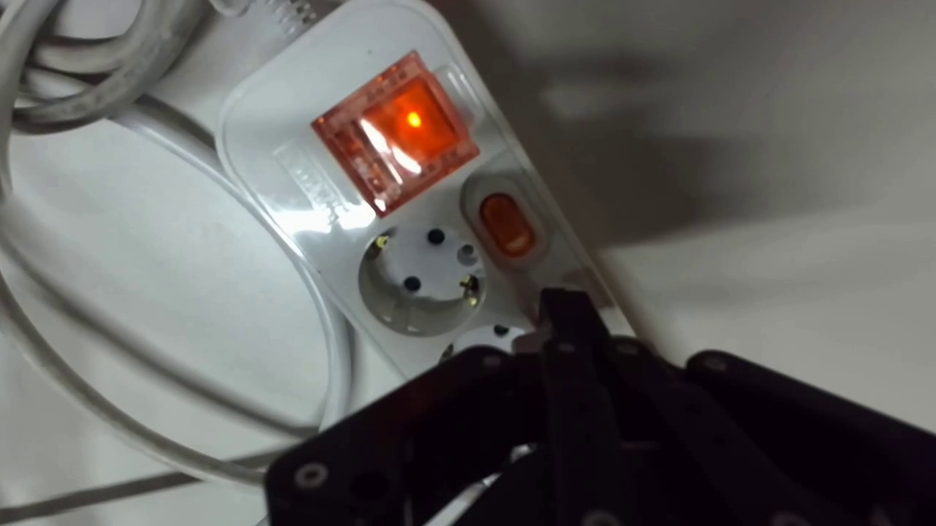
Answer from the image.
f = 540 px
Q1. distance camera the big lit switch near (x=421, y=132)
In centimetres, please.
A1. That's 14.8 cm.

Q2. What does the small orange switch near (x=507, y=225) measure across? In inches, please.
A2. Close to 0.5 in.

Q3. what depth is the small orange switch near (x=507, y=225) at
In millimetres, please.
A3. Depth: 161 mm.

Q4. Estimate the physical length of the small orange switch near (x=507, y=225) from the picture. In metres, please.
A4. Roughly 0.022 m at its longest.

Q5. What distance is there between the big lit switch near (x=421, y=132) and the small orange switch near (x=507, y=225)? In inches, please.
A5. Around 1.5 in, point to point.

